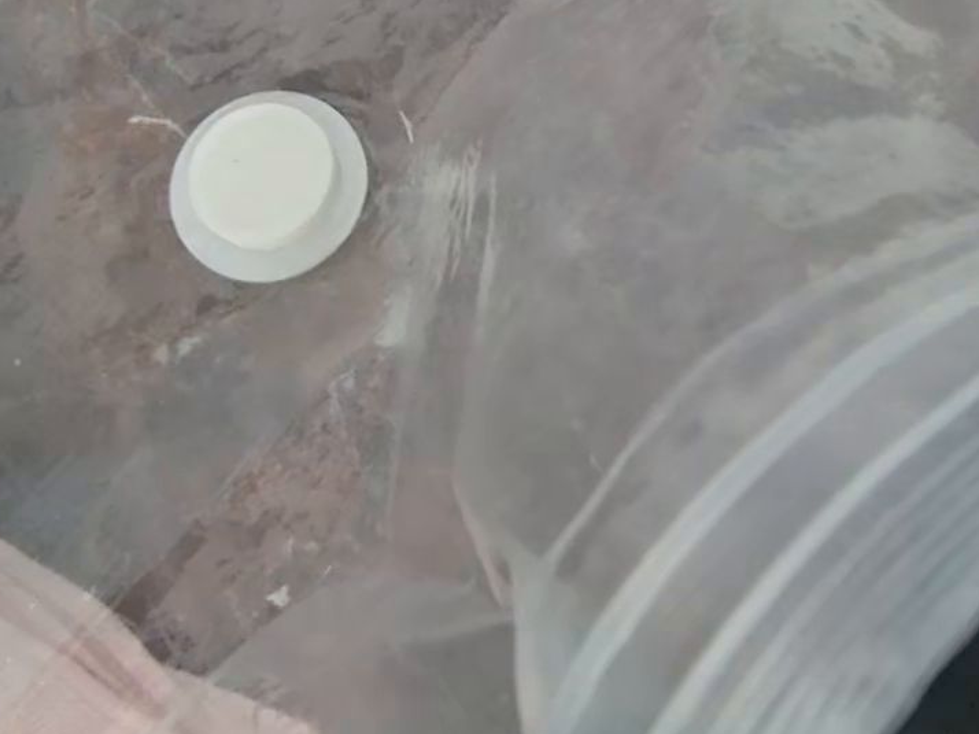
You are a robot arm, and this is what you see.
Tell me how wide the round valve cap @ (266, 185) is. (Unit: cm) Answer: about 5.9 centimeters
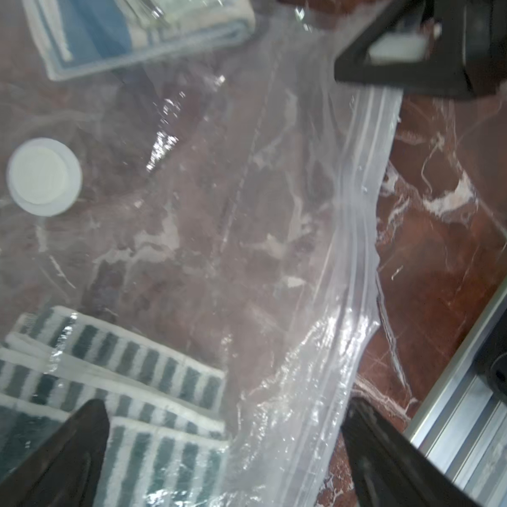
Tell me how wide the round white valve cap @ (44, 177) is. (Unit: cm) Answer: about 6.0 centimeters
